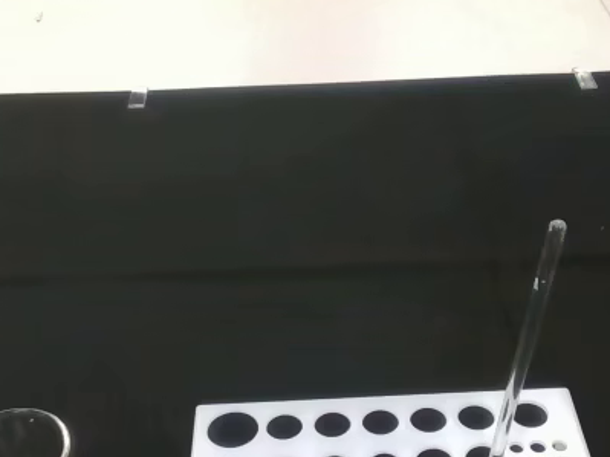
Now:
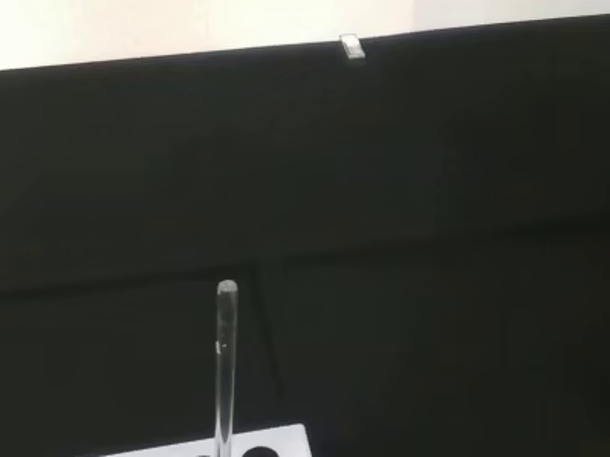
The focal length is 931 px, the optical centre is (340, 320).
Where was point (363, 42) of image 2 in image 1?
[595, 75]
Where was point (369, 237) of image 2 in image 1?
[605, 247]
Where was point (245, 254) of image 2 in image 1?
[486, 253]
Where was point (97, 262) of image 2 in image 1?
[350, 250]
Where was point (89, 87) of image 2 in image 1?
[340, 104]
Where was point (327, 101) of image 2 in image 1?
[562, 125]
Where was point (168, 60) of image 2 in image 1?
[411, 83]
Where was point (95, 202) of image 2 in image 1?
[348, 200]
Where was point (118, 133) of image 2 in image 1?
[366, 143]
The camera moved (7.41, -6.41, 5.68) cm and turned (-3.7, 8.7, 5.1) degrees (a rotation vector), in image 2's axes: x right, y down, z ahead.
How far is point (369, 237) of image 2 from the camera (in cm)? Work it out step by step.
Match in image 1: (605, 247)
Lens distortion: small
Corrected for the turn = (605, 247) rotated by (3.7, -8.7, -5.1) degrees = (449, 173)
Shift in x = 449 − 369 = 80 px
Pixels from centre = 449 − 340 = 109 px
Depth = (focal length × move right − pixels from centre × move ahead) / shift = (931 × 7.41 − 109 × 5.68) / 80 = (6898.71 − 619.12) / 80 = 6279.59 / 80 = 78.5 cm
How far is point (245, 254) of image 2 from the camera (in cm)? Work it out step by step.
Match in image 1: (486, 253)
Lens distortion: small
Corrected for the turn = (486, 253) rotated by (3.7, -8.7, -5.1) degrees = (335, 187)
Shift in x = 335 − 245 = 90 px
Pixels from centre = 335 − 340 = -5 px
Depth = (focal length × move right − pixels from centre × move ahead) / shift = (931 × 7.41 − (-5) × 5.68) / 90 = (6898.71 − (-28.4)) / 90 = 6927.11 / 90 = 77.0 cm
